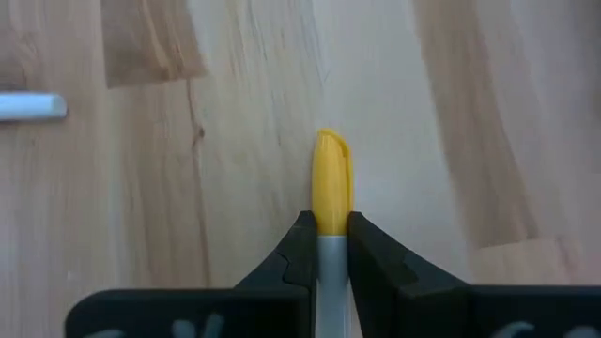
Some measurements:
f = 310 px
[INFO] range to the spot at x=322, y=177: 10.6 centimeters
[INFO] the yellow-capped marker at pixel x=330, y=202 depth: 10.2 centimeters
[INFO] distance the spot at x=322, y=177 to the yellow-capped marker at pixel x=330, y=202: 0.9 centimeters
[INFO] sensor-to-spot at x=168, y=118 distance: 12.0 centimeters
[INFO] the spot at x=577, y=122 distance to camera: 12.7 centimeters
